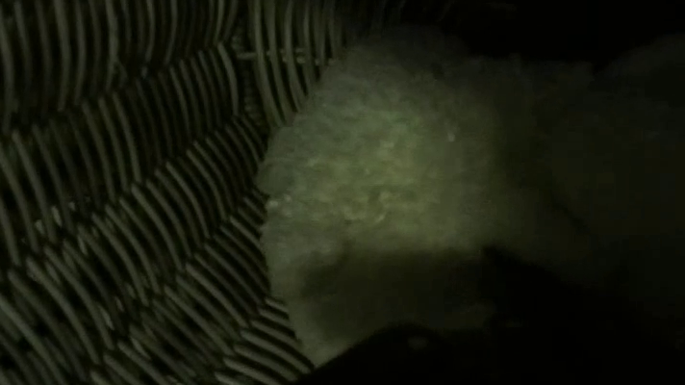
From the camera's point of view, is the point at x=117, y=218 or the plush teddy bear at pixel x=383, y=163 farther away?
The point at x=117, y=218.

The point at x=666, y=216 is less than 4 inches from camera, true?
No.

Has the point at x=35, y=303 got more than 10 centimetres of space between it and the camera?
Yes.

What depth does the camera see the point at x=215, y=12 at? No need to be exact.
23 centimetres.

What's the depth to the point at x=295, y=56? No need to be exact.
24 centimetres.

